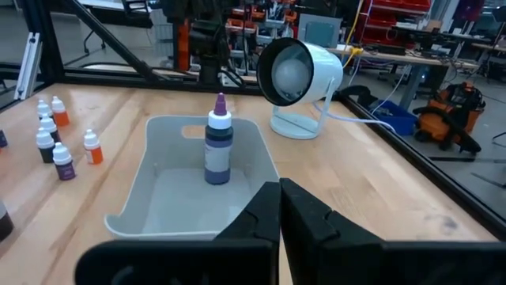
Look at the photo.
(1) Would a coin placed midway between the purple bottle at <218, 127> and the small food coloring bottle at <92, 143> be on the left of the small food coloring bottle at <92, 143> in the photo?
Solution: No.
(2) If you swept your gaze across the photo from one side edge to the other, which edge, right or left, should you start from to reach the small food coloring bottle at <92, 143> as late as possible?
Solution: Right.
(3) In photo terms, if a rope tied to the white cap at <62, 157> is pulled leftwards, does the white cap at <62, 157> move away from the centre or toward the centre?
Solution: Away from the centre.
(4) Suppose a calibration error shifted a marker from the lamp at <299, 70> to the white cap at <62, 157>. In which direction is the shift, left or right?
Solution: Left.
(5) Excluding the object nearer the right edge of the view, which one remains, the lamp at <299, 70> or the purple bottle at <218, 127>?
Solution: The purple bottle.
